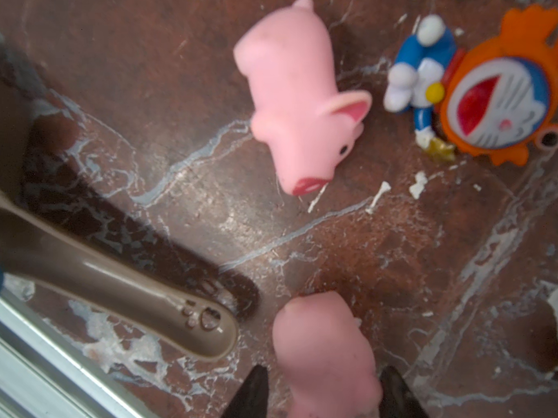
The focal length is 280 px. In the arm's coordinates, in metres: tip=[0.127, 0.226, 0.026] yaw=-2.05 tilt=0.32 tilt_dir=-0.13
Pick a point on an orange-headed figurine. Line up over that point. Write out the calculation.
Orange-headed figurine: at (498, 96)
Going straight down, the gripper lands at: (317, 377)
Offset right in the image ≈ 0.047 m
Offset up in the image ≈ 0.082 m
Image right, in the arm's axes = (cos(yaw), sin(yaw)) = (cos(-2.05), sin(-2.05)) = (-0.461, -0.887)
Image up, in the arm's axes = (-sin(yaw), cos(yaw)) = (0.887, -0.461)
Move = offset right × image right + offset up × image up = 0.047 × (-0.461, -0.887) + 0.082 × (0.887, -0.461) = (0.051, -0.079) m
Goal = tip + move = (0.127, 0.226) + (0.051, -0.079) = (0.178, 0.147) m
Length of the move = √(0.051² + (-0.079)²) = 0.094 m
Lined up before the move (within 0.02 m)? 0.094 ≥ 0.02, so no
